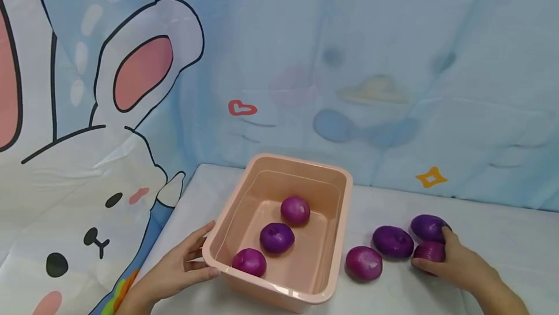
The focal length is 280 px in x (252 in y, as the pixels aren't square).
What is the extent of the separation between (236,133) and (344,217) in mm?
358

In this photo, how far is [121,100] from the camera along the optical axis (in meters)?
0.47

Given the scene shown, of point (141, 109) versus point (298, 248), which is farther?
point (298, 248)

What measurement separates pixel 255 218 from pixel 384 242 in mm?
296

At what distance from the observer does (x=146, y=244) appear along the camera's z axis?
2.089 ft

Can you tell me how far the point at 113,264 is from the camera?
508 mm

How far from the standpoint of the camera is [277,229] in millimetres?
655

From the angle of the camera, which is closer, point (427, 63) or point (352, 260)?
point (427, 63)

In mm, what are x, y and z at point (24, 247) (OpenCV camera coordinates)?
(-333, 133, 326)

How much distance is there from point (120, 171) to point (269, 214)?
1.338 feet

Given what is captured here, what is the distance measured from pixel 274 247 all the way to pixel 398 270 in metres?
0.27

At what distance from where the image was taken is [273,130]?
730 mm

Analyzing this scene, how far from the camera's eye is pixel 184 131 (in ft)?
2.42

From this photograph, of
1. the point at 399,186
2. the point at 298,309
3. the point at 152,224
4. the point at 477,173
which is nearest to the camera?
the point at 298,309

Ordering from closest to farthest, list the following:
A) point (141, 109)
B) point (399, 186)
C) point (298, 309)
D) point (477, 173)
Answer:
point (141, 109), point (298, 309), point (477, 173), point (399, 186)

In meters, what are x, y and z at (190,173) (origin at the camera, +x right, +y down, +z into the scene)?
(-0.270, 0.057, 0.835)

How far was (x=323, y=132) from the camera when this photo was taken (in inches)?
28.12

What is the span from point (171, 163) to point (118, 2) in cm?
41.0

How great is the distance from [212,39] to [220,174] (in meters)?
0.47

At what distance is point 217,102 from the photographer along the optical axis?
672 millimetres

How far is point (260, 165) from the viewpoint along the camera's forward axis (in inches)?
26.79

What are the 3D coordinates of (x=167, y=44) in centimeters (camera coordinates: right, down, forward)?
(-22.2, -25.1, 53.2)

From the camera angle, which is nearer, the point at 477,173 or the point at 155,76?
the point at 155,76
